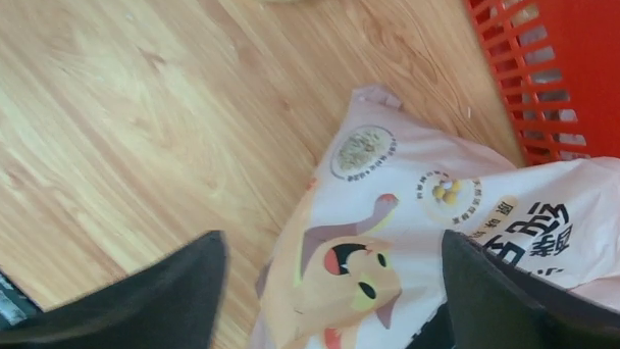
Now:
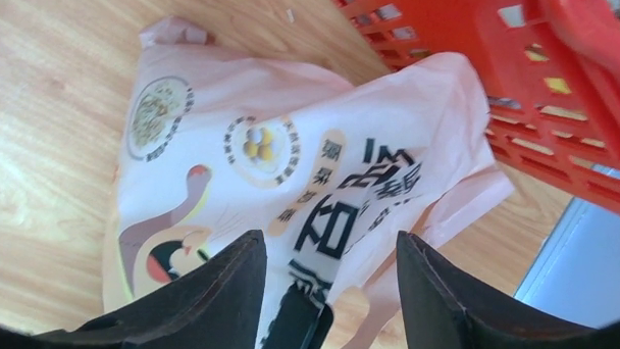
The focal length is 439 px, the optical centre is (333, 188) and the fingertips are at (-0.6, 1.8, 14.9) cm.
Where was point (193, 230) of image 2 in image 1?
[375, 240]
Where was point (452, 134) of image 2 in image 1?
[603, 220]
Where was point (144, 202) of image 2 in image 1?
[335, 210]
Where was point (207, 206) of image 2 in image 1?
[389, 225]
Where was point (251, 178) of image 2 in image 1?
[432, 213]
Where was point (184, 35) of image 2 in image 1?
[385, 99]
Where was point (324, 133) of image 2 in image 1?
[502, 196]
